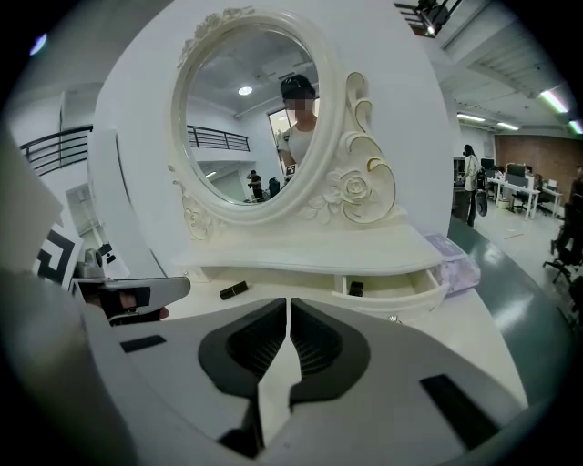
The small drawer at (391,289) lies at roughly 0.206 m from the camera.
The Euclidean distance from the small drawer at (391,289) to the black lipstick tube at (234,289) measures 0.343 m.
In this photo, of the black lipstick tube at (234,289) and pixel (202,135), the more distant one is pixel (202,135).
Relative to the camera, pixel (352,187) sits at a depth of 0.242 m.
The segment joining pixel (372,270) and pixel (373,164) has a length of 0.196 m.
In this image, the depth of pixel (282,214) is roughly 0.320 m.
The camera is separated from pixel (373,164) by 0.225 m.
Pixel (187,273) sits 0.392 m from the camera.
